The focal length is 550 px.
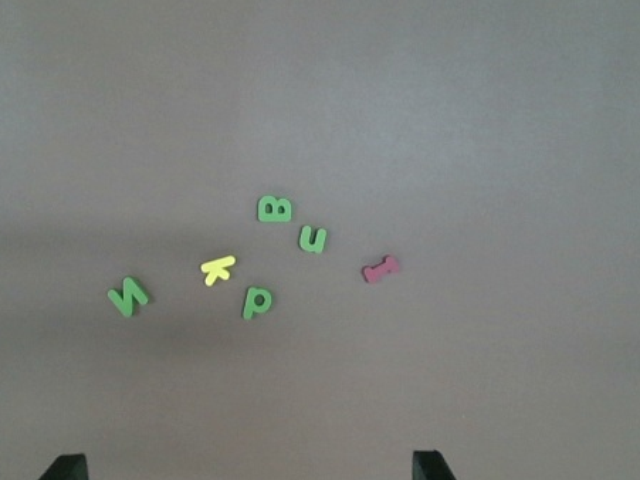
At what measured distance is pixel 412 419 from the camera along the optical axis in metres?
0.562

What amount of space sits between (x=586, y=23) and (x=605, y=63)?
4.1cm

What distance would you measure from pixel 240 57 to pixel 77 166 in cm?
18.6

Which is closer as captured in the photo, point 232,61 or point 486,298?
point 232,61

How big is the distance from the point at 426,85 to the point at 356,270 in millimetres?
186

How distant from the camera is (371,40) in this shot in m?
0.518

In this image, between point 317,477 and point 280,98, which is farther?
point 317,477

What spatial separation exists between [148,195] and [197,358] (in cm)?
16.9

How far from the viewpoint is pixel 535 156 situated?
0.539 metres

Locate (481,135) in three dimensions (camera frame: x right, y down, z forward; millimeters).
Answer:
(153, -99, 534)

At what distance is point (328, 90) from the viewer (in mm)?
521

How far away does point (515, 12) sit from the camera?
523 millimetres

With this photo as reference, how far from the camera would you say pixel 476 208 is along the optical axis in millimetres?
541

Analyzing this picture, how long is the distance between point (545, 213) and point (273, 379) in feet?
1.030

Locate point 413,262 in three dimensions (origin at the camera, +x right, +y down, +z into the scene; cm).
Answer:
(9.1, 2.2, 54.4)

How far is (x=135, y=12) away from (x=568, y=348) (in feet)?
1.745

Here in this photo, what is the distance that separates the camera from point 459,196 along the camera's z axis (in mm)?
539

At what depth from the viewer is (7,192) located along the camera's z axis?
512mm

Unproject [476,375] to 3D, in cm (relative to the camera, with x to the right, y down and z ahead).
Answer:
(15.8, 13.8, 56.1)

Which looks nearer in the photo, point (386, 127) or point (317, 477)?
point (386, 127)

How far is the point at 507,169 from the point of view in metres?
0.539
